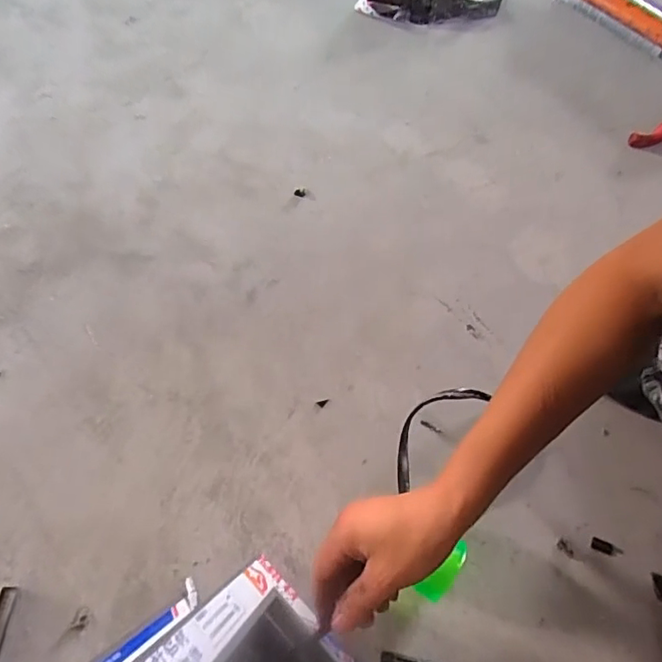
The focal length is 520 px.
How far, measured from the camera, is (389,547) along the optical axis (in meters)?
0.371

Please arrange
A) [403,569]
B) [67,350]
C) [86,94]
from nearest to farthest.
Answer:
1. [403,569]
2. [67,350]
3. [86,94]

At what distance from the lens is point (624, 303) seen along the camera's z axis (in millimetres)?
355

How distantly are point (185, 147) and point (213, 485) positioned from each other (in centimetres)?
41.2

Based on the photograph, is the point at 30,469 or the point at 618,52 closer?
the point at 30,469

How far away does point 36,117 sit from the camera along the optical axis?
0.695 m

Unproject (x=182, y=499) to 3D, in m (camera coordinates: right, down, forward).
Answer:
(-0.151, 0.171, 0.562)

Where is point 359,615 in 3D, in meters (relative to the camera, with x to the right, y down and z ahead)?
(0.021, 0.200, 0.383)

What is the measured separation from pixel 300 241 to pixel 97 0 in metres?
0.495

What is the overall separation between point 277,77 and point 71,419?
49.0cm

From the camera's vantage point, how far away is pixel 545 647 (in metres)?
0.506

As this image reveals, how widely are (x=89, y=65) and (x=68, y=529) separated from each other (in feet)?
1.896

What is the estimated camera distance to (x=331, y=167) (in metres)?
0.651

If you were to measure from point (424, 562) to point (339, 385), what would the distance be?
0.800ft

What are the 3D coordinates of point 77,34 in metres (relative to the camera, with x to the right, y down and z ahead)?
(-0.348, -0.409, 0.720)

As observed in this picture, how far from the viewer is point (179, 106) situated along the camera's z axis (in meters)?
0.688

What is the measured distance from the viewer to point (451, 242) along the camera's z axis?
2.009 feet

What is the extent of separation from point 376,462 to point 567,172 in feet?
1.410

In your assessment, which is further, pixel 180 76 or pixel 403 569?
pixel 180 76

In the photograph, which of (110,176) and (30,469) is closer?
(30,469)

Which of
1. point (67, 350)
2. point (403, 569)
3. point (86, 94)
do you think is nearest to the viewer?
point (403, 569)

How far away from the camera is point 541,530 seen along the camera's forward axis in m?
0.533

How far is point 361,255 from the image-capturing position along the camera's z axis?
61.8 centimetres
